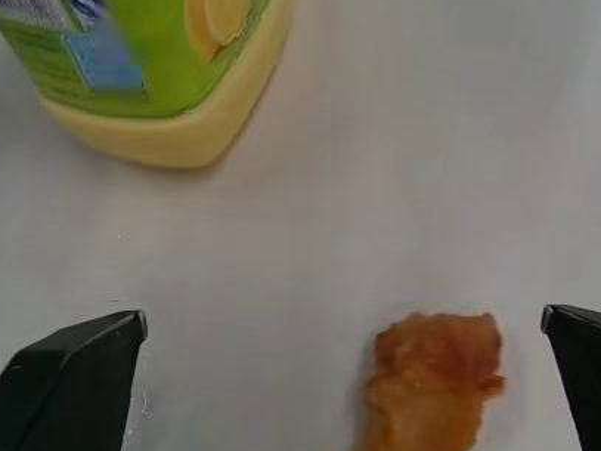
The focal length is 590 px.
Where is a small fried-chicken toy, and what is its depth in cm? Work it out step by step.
Position in the image: (411, 419)
Edges: (364, 405), (469, 448)
Size in pixels = √((469 − 364)² + (448 − 405)²) = 113 px
True size ≈ 3.1 cm
Depth = focal length × true size ÷ size in pixels = 590 × 3.1 ÷ 113 = 16.2 cm
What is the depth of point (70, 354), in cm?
7.3
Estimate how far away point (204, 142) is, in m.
0.191
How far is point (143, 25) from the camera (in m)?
0.150
